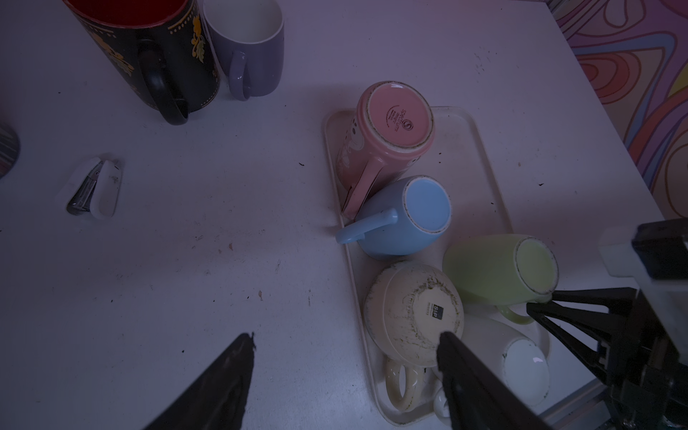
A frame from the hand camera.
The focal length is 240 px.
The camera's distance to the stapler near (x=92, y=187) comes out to 24.6 cm.
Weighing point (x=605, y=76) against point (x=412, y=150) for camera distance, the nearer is point (x=412, y=150).
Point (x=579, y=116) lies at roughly 51.1 cm from the camera.
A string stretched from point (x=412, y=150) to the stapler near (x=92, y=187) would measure 32.6 cm.
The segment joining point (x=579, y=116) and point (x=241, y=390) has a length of 72.6 cm.
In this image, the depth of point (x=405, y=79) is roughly 42.1 cm.
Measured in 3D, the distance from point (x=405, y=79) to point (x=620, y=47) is 55.3 cm.
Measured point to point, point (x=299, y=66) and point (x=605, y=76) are 73.2 cm apart.
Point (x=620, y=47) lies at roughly 54.7 cm from the camera.
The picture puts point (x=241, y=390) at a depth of 8.5 cm.
